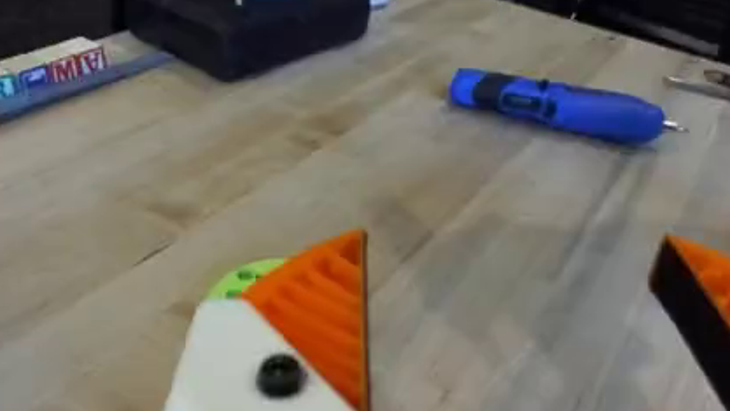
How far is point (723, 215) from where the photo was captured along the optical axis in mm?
540

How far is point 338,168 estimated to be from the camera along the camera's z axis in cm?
53.6

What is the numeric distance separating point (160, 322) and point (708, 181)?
49.4 cm

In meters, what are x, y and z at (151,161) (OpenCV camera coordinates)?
(-0.172, -0.035, 0.513)

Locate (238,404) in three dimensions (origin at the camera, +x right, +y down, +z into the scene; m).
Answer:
(-0.021, 0.034, 0.106)

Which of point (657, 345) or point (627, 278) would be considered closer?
point (657, 345)

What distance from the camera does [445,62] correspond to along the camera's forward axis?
29.65 inches

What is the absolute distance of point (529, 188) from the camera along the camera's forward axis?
543mm

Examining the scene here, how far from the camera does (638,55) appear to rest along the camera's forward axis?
84.4 centimetres

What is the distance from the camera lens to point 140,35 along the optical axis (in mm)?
695

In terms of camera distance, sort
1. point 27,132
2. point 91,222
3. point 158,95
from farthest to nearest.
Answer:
1. point 158,95
2. point 27,132
3. point 91,222

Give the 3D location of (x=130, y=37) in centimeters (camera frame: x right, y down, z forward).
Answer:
(-25.8, -18.4, 70.4)

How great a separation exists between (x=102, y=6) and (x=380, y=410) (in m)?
3.06

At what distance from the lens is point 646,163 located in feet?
1.97

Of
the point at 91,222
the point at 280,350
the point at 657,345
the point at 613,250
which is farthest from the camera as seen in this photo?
the point at 613,250

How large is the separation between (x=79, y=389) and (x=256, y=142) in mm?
277

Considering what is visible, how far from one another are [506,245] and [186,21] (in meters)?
0.39

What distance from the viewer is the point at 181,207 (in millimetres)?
469

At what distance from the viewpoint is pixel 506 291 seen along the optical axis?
43.2cm

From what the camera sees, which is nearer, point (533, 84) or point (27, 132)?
point (27, 132)

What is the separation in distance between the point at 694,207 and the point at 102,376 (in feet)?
1.57

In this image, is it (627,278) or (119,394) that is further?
(627,278)

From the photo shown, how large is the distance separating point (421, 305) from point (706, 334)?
27.4 cm
